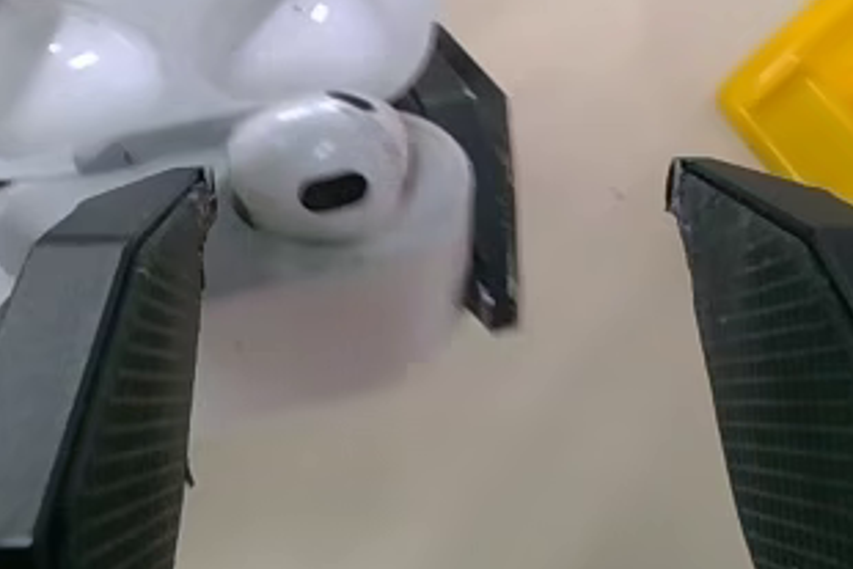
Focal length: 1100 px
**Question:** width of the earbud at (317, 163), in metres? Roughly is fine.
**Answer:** 0.02 m.

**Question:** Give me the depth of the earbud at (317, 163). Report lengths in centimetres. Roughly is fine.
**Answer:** 10 cm.

